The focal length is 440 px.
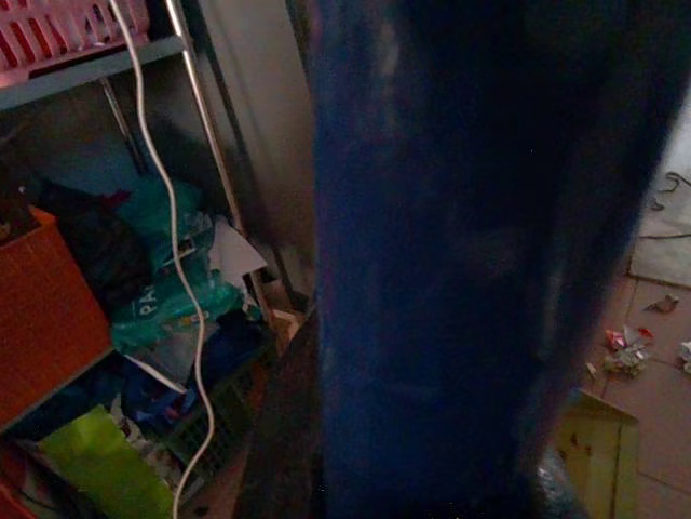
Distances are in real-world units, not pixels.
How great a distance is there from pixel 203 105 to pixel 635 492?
101.3cm

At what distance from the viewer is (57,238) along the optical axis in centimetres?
56.8

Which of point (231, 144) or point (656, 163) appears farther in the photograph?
point (231, 144)

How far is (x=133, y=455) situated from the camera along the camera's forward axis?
0.768 metres

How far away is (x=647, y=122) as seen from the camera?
0.138 ft

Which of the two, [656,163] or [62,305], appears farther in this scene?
[62,305]

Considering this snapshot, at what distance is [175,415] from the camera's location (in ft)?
2.614

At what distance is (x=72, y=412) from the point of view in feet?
2.261

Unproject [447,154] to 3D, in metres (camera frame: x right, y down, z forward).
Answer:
(0.009, -0.010, 0.042)

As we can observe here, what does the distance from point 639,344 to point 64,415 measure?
1174 millimetres

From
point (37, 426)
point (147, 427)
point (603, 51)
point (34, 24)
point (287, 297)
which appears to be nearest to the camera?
point (603, 51)

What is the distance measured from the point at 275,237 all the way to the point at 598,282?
912 millimetres

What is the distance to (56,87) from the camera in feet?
1.815

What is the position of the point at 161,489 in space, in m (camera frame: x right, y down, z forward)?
(-0.354, 0.433, 0.828)

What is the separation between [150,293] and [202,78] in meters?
0.386

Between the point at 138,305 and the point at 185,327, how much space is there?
79 mm

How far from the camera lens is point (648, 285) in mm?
1166

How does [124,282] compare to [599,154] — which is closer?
[599,154]

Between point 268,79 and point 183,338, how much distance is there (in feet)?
1.515

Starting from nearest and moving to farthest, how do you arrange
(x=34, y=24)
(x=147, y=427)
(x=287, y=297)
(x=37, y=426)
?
1. (x=34, y=24)
2. (x=37, y=426)
3. (x=147, y=427)
4. (x=287, y=297)

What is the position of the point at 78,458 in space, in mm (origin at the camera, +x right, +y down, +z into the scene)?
(-430, 316, 696)

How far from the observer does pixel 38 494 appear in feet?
2.163

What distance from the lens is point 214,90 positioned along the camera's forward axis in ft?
2.558
